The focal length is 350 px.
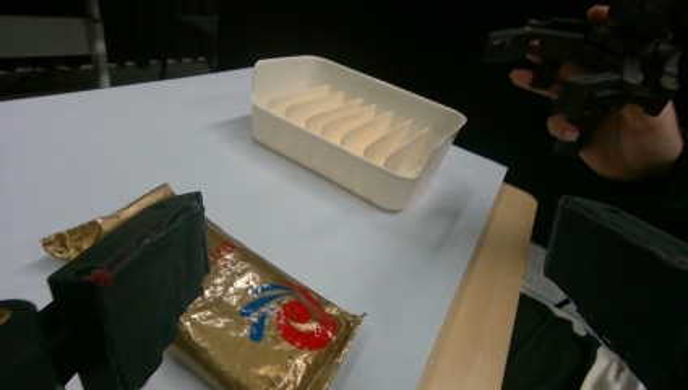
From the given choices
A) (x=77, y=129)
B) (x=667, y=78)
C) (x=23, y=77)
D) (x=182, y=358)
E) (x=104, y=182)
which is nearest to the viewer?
(x=182, y=358)

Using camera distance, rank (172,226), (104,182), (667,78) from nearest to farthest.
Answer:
(172,226) < (667,78) < (104,182)

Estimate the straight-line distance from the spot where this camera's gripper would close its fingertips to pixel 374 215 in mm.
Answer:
256

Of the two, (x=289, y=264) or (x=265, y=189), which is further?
(x=265, y=189)

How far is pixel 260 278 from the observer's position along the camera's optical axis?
0.231 meters

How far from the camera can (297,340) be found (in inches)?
7.92

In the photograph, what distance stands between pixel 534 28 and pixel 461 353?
0.908 feet

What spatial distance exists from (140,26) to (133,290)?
2544 millimetres

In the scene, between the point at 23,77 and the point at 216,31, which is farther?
the point at 23,77

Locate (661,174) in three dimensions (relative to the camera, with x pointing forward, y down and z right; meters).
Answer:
(0.311, -0.018, 0.284)

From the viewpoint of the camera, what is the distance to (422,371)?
23.1cm

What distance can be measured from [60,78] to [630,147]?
7.388 feet

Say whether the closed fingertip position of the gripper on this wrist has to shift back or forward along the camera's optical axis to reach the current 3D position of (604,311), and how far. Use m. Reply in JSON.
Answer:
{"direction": "back", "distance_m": 0.044}

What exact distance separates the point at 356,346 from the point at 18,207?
10.62 inches

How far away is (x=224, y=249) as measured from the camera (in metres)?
0.242

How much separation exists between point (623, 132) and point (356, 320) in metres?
0.284

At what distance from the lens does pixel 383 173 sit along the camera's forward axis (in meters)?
0.347

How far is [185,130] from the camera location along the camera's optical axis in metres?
0.419

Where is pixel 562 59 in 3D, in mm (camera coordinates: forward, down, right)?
(297, -115, 187)

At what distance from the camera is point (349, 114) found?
445 millimetres

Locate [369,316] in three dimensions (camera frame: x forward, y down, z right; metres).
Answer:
(0.257, 0.089, 0.020)

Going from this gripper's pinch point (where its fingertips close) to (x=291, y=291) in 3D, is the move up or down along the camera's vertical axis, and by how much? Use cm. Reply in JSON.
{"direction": "down", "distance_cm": 5.7}

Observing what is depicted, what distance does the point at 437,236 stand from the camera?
1.192 feet

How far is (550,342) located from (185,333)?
1.086ft

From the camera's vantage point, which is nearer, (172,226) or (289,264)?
(172,226)

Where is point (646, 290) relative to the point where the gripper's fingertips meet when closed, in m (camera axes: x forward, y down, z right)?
(-0.051, 0.010, 0.043)

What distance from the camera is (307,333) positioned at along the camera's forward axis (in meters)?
0.208
